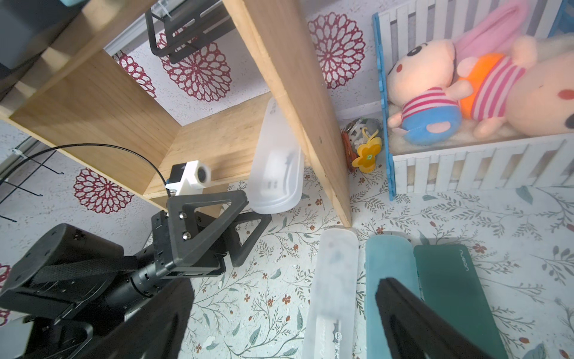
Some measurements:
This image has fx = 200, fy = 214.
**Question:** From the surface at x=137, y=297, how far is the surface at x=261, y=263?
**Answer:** 0.259 m

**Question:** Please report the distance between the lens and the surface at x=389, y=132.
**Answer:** 0.403 m

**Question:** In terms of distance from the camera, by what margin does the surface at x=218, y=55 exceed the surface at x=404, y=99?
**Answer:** 0.175 m

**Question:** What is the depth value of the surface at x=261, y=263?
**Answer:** 0.455 m

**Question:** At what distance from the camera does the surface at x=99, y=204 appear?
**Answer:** 0.671 m

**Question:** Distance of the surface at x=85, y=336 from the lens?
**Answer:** 0.209 m

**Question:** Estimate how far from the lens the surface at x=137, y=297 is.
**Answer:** 0.230 m

